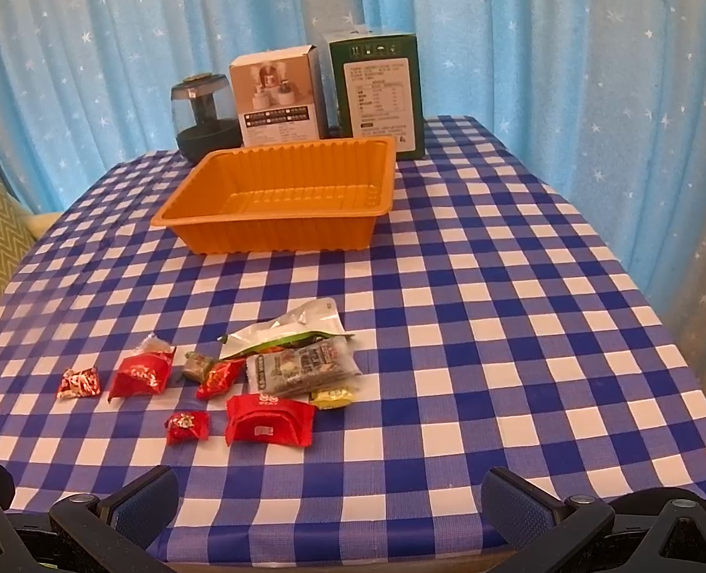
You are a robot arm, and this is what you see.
(1) Please tell me the depth of the spot at (399, 543) as seen from the camera.
Solution: Approximately 23.6 cm
(2) Distance from camera to the spot at (325, 526): does it exceed 20 cm? (Y/N)
Solution: Y
(3) Work out how far the spot at (678, 135) is from the camera's viewpoint.
Solution: Approximately 82.0 cm
(4) Say the depth of the spot at (309, 388).
Solution: Approximately 34.6 cm
(5) Next, the distance between the spot at (399, 543) and the spot at (12, 260).
Solution: Approximately 141.9 cm
(6) How far back from the lens is the spot at (472, 216)?
Solution: Approximately 55.9 cm
(7) Taking 40 cm as the threshold, is the spot at (637, 80) beyond it from the camera? (Y/N)
Solution: Y
(8) What's the distance from my viewpoint to the spot at (12, 260)?
Solution: Approximately 114.4 cm
